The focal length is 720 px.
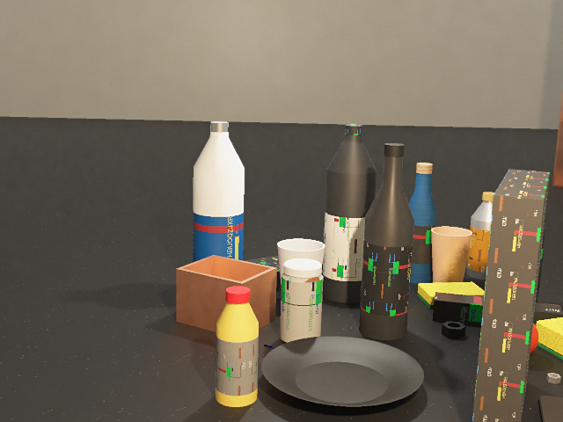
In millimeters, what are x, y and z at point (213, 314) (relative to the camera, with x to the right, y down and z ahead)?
(-106, 162, 1125)

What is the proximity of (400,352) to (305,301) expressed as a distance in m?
0.156

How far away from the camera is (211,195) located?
1.215 m

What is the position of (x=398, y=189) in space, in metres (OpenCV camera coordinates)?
(0.177, -0.033, 1.084)

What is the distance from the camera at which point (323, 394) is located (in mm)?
923

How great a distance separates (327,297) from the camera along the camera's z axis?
50.81 inches

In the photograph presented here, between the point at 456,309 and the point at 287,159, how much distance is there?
1812 millimetres

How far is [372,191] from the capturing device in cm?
124.9

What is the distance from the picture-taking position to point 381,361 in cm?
101.0

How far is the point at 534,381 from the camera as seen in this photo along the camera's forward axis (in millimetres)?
981

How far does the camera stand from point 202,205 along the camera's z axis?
1.225m

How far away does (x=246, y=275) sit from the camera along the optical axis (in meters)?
1.194

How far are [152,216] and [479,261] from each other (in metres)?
0.867

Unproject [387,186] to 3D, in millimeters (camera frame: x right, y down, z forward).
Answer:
(161, -37, 1085)

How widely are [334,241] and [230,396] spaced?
1.436ft

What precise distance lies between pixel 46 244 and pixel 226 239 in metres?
0.555

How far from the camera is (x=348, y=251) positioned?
1254mm
